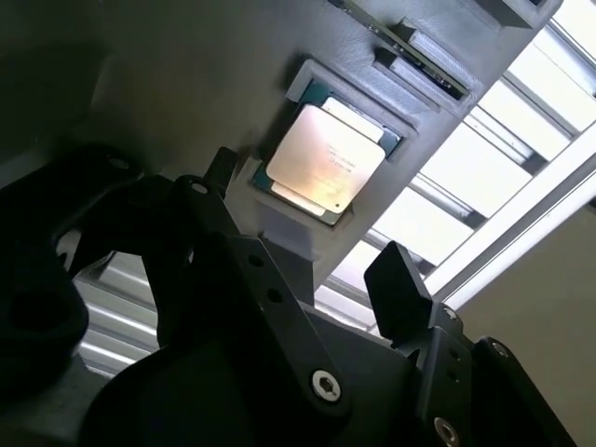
Between the cpu seen at (x=325, y=158) and the spot at pixel (x=209, y=424), the lens is nearest to the spot at pixel (x=209, y=424).
Comparing the spot at pixel (x=390, y=237) and the spot at pixel (x=113, y=71), the smaller distance from the camera belongs to the spot at pixel (x=113, y=71).
distance from the spot at pixel (x=390, y=237) to the cpu seen at (x=325, y=158) is roughly 0.073 meters
Of the spot at pixel (x=107, y=357) and the spot at pixel (x=464, y=145), the one sitting further away is the spot at pixel (x=107, y=357).
